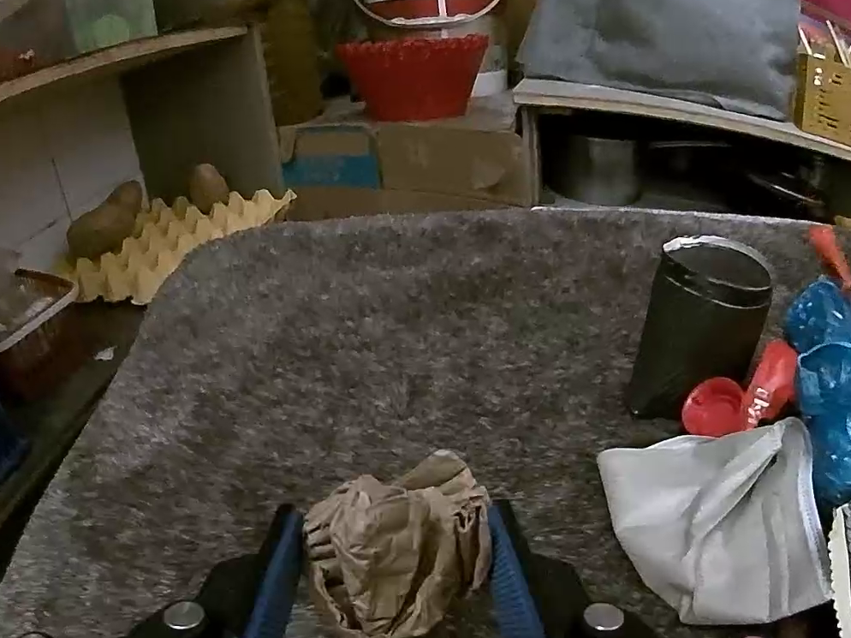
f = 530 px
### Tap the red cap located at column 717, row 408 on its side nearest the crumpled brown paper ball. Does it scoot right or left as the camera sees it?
Right.

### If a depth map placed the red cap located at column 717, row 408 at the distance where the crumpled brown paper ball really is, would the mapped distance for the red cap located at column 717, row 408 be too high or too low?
Too low.

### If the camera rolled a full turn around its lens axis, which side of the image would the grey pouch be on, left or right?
Right.

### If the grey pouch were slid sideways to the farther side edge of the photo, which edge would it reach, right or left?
Left.

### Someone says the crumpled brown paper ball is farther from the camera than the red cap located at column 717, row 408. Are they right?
No.

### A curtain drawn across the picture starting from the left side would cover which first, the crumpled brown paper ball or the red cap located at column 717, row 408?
The crumpled brown paper ball.

